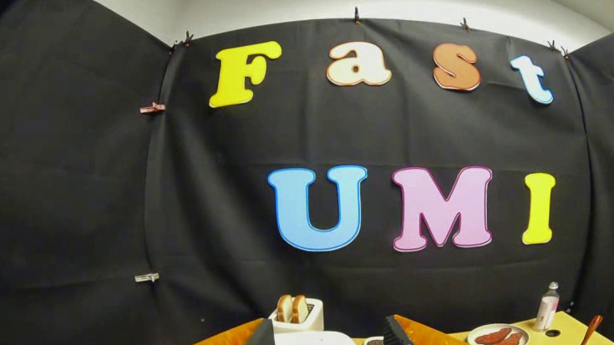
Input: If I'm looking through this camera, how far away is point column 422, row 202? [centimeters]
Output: ~79cm
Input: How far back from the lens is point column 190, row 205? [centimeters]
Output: ~91cm
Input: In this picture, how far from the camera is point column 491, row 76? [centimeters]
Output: ~79cm
